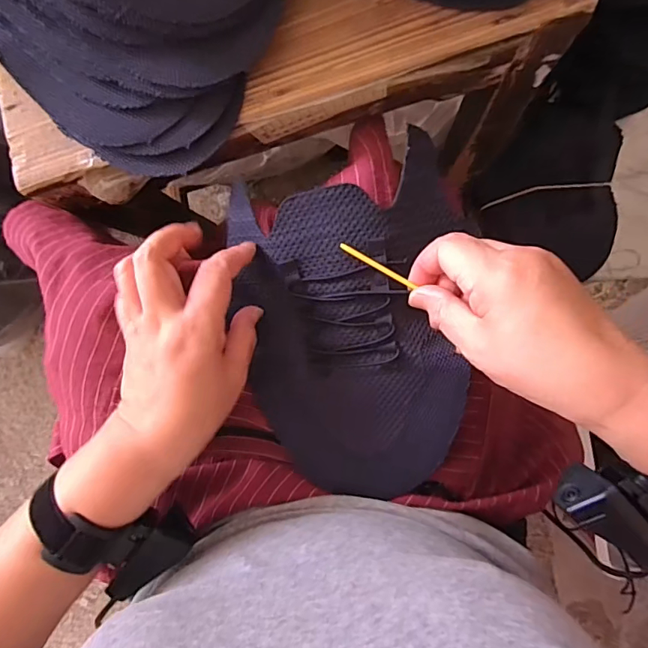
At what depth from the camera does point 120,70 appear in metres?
0.305

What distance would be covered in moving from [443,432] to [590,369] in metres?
0.124

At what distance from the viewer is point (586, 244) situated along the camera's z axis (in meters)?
0.676

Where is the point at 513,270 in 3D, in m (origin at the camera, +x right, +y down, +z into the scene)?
(0.099, -0.028, 0.245)

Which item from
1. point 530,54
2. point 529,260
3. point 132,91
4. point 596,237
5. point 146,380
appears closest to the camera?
point 529,260

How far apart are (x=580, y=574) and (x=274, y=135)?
878 mm

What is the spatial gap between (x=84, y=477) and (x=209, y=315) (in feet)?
0.419

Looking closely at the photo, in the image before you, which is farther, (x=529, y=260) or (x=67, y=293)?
(x=67, y=293)

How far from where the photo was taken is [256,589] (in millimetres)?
230

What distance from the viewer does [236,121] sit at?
33.6 centimetres

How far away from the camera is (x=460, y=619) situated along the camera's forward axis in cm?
19.8

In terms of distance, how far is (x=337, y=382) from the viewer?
334mm

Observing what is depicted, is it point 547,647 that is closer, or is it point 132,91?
point 547,647

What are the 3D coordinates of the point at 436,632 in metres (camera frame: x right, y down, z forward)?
(0.049, 0.135, 0.194)

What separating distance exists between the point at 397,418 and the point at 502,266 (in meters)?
0.138

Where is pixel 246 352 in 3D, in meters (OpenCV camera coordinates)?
(-0.055, 0.020, 0.320)

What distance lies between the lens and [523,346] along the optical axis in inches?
9.46

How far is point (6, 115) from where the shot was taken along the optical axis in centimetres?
35.7

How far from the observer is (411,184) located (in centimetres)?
31.7

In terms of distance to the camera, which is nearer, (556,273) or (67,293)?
(556,273)

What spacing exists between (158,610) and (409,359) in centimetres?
21.3

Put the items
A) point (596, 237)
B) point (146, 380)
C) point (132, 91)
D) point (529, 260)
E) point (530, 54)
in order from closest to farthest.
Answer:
point (529, 260) → point (146, 380) → point (132, 91) → point (530, 54) → point (596, 237)

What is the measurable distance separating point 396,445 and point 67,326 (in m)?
0.261
